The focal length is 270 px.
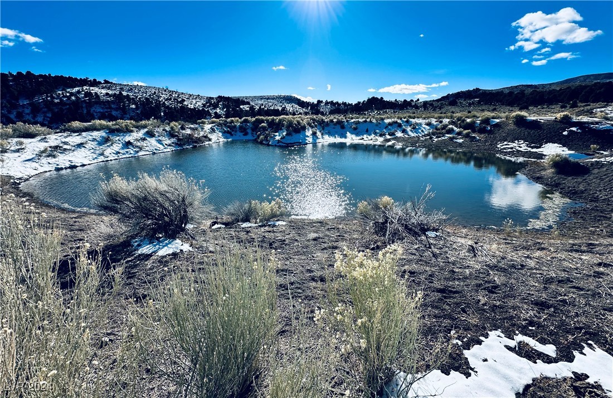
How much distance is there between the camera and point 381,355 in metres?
2.39

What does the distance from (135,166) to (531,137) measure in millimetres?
31812

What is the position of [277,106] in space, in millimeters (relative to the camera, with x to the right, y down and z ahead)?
(-7536, -24363, 70938)

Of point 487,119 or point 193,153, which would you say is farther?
point 487,119

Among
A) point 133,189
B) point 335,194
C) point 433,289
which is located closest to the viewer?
point 433,289

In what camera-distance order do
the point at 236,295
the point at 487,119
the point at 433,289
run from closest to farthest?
the point at 236,295 < the point at 433,289 < the point at 487,119

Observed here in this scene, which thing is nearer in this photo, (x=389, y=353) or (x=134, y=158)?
(x=389, y=353)

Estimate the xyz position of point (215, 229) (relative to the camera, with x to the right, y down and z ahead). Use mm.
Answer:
(-2544, 848, 7543)

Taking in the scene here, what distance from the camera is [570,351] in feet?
9.78

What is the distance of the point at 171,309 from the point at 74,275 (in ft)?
11.2

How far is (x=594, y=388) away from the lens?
255 centimetres

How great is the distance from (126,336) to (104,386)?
1.73 ft

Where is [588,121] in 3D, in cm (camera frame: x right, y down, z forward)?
(2281, -625, 2188)

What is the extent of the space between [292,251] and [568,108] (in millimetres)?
45017

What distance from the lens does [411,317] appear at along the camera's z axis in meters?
2.46

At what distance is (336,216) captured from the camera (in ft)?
34.9

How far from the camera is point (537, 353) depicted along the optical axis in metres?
2.97

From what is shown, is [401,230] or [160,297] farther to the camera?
[401,230]

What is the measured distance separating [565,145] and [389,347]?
1047 inches

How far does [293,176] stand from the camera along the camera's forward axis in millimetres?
16453

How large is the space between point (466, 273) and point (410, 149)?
2329cm

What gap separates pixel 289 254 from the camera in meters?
5.53

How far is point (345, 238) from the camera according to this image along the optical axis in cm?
680
